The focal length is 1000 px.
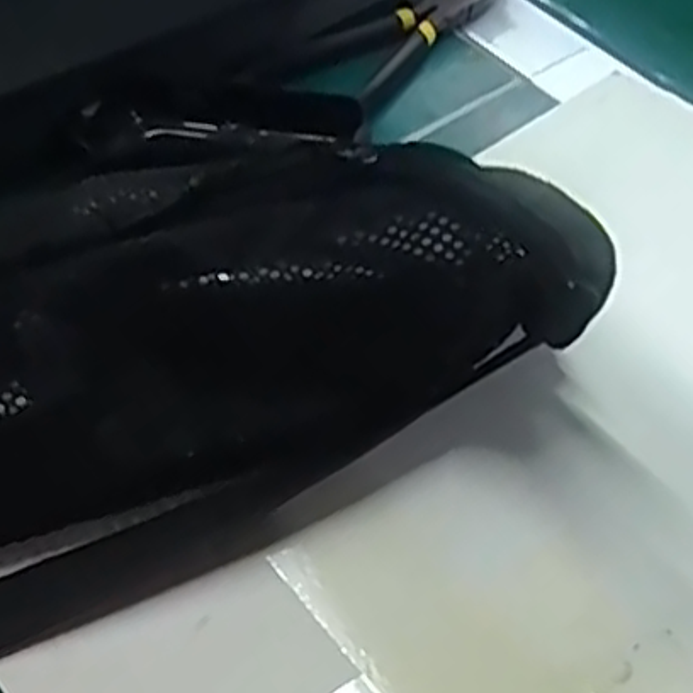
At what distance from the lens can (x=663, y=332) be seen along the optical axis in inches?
14.40

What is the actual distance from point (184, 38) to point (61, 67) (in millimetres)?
52

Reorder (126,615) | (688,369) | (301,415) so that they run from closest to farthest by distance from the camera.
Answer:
1. (126,615)
2. (301,415)
3. (688,369)

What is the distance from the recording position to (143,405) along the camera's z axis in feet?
1.024

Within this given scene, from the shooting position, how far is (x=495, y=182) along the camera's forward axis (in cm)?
29.1

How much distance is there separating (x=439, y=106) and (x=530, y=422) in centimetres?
16.1

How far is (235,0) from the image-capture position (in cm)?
41.3

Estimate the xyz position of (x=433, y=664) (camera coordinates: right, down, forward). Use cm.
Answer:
(2.5, 9.3, 28.8)

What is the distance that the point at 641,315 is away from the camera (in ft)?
1.209

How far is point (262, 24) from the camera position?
1.403ft

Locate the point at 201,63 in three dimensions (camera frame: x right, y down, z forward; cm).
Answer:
(-6.1, -11.7, 42.2)

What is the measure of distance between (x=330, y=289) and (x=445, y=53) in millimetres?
185

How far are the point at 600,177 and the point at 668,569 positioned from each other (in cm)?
16.7

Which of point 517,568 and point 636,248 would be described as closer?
point 517,568

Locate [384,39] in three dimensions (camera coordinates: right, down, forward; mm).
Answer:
(15, -134, 457)

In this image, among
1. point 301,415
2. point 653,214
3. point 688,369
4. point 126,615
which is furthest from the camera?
point 653,214

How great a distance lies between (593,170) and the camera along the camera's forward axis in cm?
41.1

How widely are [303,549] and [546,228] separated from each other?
11.9 centimetres

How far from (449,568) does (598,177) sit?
18.1 cm

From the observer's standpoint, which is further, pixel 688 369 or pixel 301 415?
pixel 688 369

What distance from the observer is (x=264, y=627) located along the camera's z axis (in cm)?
29.2

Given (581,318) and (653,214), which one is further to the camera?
(653,214)

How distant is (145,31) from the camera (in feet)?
1.307
